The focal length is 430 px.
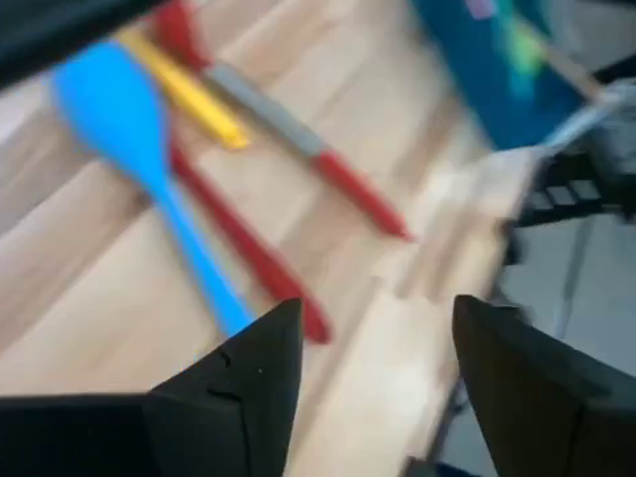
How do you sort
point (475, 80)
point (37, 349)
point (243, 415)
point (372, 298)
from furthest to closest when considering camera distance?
point (475, 80), point (372, 298), point (37, 349), point (243, 415)

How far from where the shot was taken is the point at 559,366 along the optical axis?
66 mm

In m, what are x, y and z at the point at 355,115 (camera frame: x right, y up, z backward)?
(0.037, 0.117, -0.411)

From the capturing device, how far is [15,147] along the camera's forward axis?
0.25 m

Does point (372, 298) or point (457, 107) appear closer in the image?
point (372, 298)

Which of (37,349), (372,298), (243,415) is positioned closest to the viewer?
(243,415)

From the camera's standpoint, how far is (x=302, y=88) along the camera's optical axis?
1.244ft

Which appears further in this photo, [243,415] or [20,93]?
[20,93]

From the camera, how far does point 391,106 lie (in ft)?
1.45

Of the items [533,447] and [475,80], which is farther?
[475,80]

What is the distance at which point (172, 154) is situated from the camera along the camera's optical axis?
295 millimetres

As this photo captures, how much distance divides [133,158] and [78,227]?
5.2cm

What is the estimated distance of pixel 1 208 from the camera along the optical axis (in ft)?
0.80

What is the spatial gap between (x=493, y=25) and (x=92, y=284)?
0.47 metres

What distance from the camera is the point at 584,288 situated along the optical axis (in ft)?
8.17

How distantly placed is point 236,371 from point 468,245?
1.475 ft

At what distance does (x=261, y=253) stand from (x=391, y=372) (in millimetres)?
168

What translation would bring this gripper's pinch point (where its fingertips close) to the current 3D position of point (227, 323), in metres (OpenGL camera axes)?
(-0.077, -0.037, -0.183)

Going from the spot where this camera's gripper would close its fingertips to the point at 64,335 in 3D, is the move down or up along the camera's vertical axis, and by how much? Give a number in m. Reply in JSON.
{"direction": "down", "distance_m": 0.035}

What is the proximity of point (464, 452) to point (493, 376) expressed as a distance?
1.319ft

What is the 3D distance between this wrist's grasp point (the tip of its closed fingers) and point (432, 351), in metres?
0.34

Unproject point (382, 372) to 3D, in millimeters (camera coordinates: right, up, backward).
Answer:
(57, -119, -375)

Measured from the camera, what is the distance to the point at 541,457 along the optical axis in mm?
67

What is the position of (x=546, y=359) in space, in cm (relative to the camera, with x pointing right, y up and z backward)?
(3.8, -2.0, -6.9)

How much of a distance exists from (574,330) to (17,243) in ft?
8.87

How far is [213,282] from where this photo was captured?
11.36 inches

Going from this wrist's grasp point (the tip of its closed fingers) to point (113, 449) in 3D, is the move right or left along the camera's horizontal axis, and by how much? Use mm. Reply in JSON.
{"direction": "left", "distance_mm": 34}
